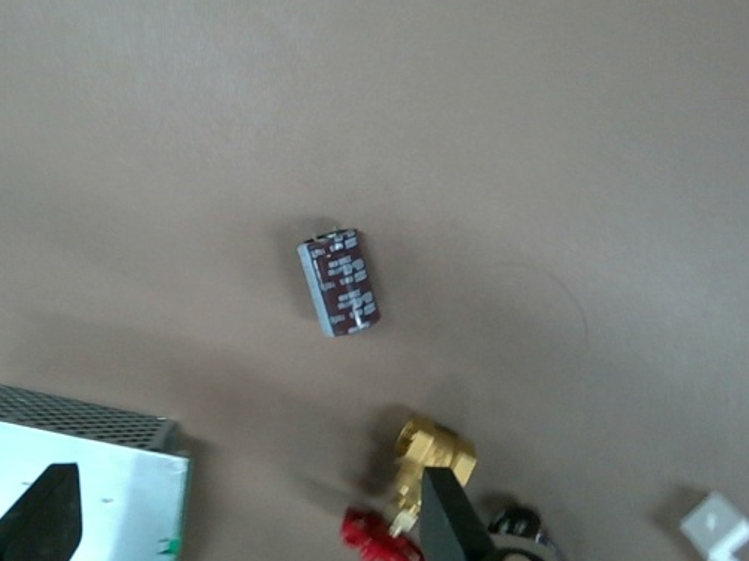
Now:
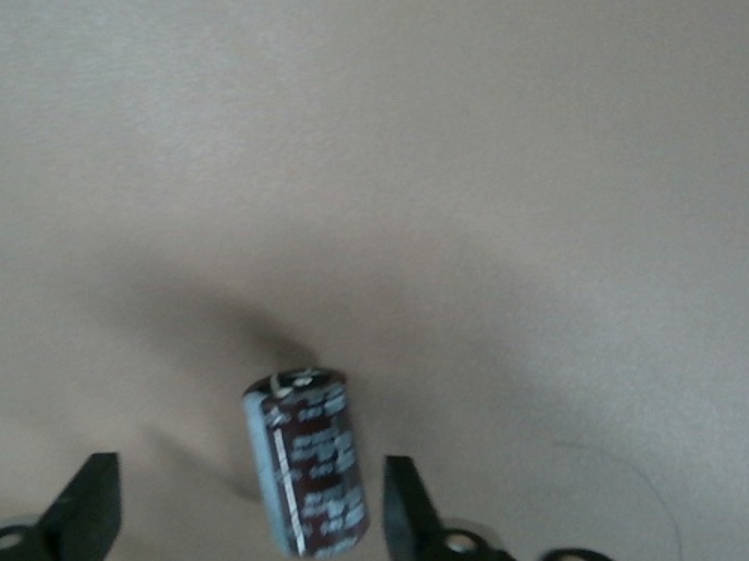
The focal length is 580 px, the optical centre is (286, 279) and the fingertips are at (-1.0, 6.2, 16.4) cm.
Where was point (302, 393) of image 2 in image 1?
[331, 238]
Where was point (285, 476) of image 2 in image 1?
[325, 286]
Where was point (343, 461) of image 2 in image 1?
[359, 275]
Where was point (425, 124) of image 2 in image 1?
[393, 69]
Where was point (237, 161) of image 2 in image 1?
[278, 107]
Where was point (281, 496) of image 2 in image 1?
[324, 299]
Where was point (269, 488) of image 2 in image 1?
[317, 298]
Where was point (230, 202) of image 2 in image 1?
[276, 133]
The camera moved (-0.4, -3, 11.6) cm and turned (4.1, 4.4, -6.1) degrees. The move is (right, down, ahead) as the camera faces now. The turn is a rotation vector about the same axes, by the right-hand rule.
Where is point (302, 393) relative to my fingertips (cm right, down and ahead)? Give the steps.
In image 1: (331, 238)
Lens distortion: small
With the camera's turn undone = (331, 238) rotated by (-4.1, -4.4, 6.1) degrees = (288, 282)
Disparity in y = 282 - 393 = -111 px
Pixels from centre = 282 - 279 = 3 px
Depth = (focal length * move down - pixels from centre * move ahead) / disparity = (580 * (-3) - 3 * 11.6) / (-111) = (-1740 - 34.8) / (-111) = -1774.8 / (-111) = 16.0 cm
Right of the camera = (x - centre x) * depth / focal length = (302 - 286) * 16.0 / 580 = 0.4 cm
Down from the camera = (y - centre y) * depth / focal length = (393 - 279) * 16.0 / 580 = 3.1 cm
Offset = (right, down, depth) - fingertips = (0.4, 3.1, 16.0) - (-1.0, 6.2, 16.4) = (1.4, -3.1, -0.4) cm
If I closed now, would that point be between the fingertips? no
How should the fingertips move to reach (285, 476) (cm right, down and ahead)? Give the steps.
In image 1: (325, 286)
Lens distortion: small
With the camera's turn undone = (325, 286) rotated by (-4.1, -4.4, 6.1) degrees = (277, 329)
Disparity in y = 329 - 476 = -147 px
Pixels from centre = 329 - 279 = 50 px
Depth = (focal length * move down - pixels from centre * move ahead) / disparity = (580 * (-3) - 50 * 11.6) / (-147) = (-1740 - 580) / (-147) = -2320 / (-147) = 15.8 cm
Right of the camera = (x - centre x) * depth / focal length = (285 - 286) * 15.8 / 580 = 0.0 cm
Down from the camera = (y - centre y) * depth / focal length = (476 - 279) * 15.8 / 580 = 5.4 cm
Offset = (right, down, depth) - fingertips = (0.0, 5.4, 15.8) - (-1.0, 6.2, 16.4) = (1.0, -0.8, -0.6) cm
If I closed now, would that point be between the fingertips? yes
